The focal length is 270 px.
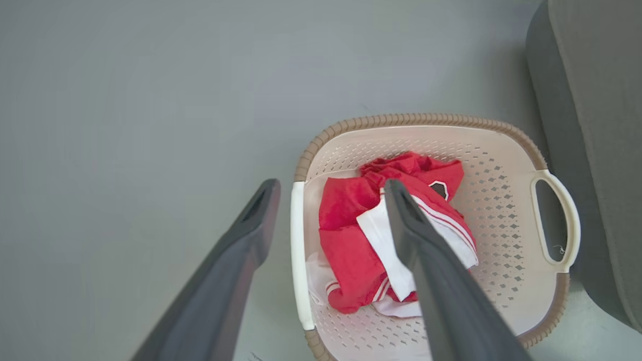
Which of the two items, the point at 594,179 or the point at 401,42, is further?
the point at 401,42

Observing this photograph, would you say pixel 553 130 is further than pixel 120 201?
Yes

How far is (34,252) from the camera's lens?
0.27 m

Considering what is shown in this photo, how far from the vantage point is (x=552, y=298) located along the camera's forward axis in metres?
0.24

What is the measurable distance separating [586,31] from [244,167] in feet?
1.54

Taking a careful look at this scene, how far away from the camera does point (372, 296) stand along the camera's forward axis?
295 mm

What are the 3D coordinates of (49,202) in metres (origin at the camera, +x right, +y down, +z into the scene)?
(-0.298, 0.024, 0.277)

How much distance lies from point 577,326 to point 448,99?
1.416 ft

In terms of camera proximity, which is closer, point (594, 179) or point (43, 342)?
point (43, 342)

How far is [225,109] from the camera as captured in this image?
347 mm

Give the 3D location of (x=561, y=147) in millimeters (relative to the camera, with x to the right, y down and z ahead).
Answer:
(342, -46, 359)

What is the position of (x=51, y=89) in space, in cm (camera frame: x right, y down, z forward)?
(-31.9, -10.7, 29.3)

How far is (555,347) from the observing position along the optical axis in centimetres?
40.8

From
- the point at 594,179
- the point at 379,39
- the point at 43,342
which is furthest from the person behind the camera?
the point at 379,39

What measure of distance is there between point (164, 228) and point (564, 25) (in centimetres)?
57.4

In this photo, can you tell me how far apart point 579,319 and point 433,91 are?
0.45 m

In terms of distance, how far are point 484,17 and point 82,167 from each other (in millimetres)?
688

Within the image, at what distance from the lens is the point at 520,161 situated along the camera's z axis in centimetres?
28.1

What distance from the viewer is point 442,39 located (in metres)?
0.47

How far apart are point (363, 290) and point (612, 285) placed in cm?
34.3

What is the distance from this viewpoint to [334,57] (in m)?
0.41

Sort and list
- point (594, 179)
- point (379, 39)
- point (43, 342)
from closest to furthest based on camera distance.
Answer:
point (43, 342) → point (594, 179) → point (379, 39)

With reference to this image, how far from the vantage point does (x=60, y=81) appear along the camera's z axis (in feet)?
0.97
